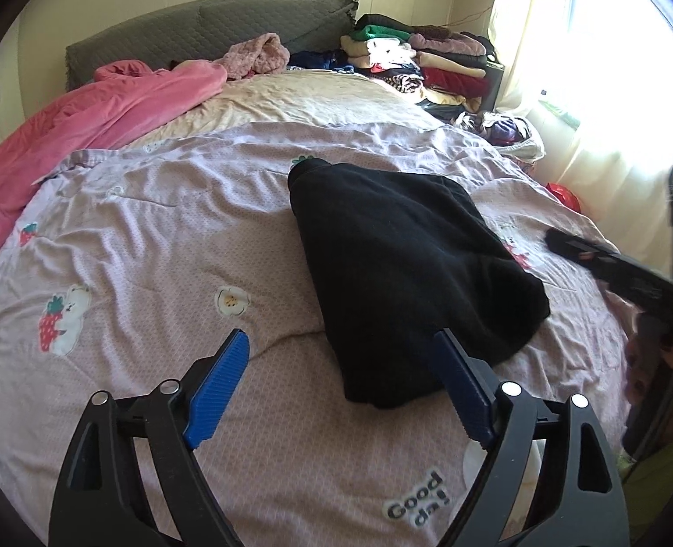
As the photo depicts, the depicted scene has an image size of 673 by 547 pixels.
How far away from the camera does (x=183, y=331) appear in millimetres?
197

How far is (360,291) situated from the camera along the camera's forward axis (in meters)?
0.177

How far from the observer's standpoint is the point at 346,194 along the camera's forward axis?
23.1cm

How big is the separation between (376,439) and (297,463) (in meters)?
0.055

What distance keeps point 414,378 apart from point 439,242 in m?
0.115

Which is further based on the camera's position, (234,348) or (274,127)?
(274,127)

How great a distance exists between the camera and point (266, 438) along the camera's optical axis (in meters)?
0.152

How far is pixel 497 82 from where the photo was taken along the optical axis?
119.7cm

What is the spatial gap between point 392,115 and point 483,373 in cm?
80.7

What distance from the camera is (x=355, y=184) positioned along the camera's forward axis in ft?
0.800

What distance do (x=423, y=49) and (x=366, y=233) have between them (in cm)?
171.8

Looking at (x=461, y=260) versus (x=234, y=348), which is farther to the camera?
(x=461, y=260)

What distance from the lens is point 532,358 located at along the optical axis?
0.642 ft

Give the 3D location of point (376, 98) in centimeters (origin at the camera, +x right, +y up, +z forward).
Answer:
(14.4, 62.4, 81.2)

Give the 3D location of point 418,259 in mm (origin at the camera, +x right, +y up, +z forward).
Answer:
(59, 10, 188)

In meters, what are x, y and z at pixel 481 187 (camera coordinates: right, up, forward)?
(0.227, 0.134, 0.364)

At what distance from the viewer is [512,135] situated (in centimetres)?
110.0

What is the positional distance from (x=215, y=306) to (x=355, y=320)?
0.126m

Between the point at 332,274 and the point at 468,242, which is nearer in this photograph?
the point at 332,274

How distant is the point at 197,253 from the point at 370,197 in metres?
0.182

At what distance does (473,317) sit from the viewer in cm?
17.3

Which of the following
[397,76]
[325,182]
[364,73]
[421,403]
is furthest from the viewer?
[364,73]

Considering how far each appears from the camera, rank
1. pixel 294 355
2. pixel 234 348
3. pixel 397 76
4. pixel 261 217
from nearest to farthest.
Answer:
1. pixel 234 348
2. pixel 294 355
3. pixel 261 217
4. pixel 397 76
